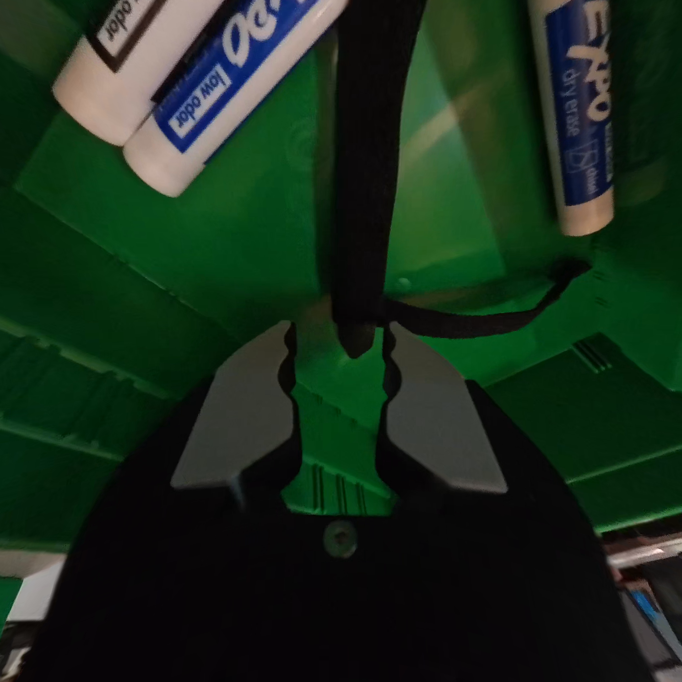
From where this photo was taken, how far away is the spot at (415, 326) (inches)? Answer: Around 6.1 inches
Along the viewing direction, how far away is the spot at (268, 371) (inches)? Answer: Around 3.8 inches
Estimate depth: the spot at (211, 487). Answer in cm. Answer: Around 6.2 centimetres
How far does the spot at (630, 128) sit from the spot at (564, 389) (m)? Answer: Around 0.154 metres
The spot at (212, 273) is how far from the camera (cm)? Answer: Around 13.6 centimetres
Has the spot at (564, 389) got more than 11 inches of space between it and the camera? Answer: No
